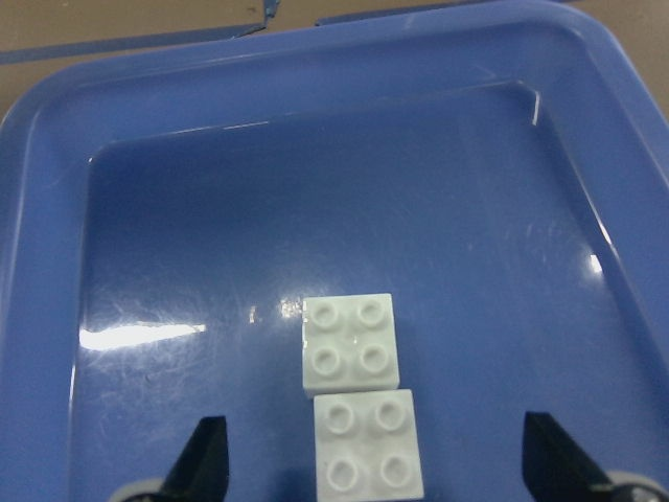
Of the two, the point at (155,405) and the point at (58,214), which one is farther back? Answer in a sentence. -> Between the point at (155,405) and the point at (58,214), the more distant from the lens is the point at (58,214).
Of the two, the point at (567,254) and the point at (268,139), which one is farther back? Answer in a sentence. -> Between the point at (567,254) and the point at (268,139), the more distant from the lens is the point at (268,139).
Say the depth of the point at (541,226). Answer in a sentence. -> The z-distance from the camera to the point at (541,226) is 20.4 cm.
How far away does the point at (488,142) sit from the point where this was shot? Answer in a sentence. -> From where the picture was taken, the point at (488,142) is about 22.5 cm away.
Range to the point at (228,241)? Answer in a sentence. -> The point at (228,241) has a depth from the camera of 20.7 cm.
